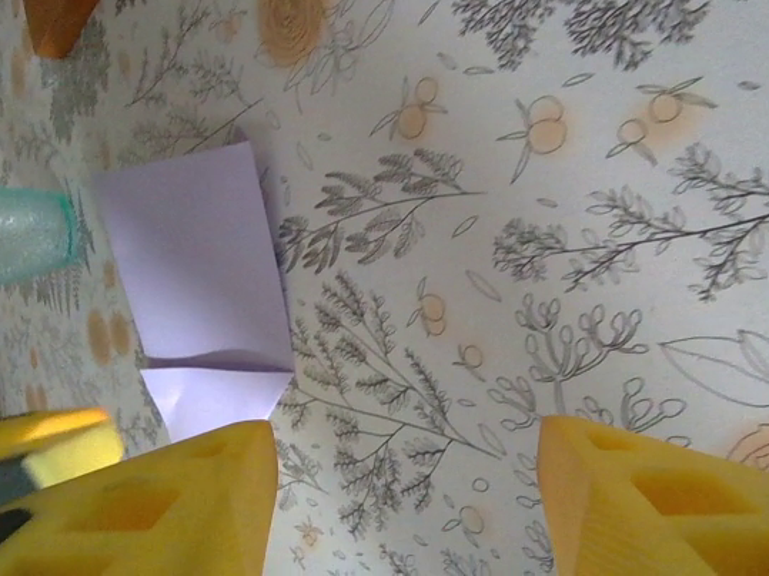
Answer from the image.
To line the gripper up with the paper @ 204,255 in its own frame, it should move 3.5 in left and 1.8 in down.
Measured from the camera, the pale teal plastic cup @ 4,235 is 14.2 in away.
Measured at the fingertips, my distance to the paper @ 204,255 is 7.3 in.
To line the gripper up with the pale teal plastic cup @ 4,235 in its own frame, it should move 10.1 in left and 3.2 in down.
